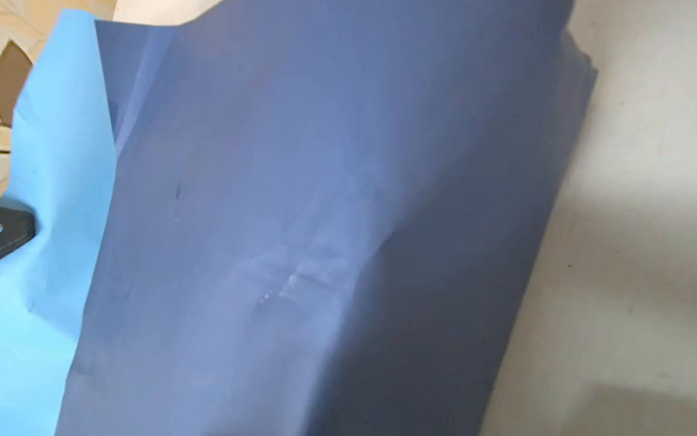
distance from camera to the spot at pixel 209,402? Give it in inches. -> Approximately 3.8in.
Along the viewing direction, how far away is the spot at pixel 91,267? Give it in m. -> Approximately 0.219m.
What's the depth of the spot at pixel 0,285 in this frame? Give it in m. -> Approximately 0.223m.
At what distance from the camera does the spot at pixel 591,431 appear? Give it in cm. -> Approximately 10.3cm.
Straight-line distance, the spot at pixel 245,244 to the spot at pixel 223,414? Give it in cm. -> Approximately 3.9cm.
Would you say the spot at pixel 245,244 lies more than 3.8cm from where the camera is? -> Yes.
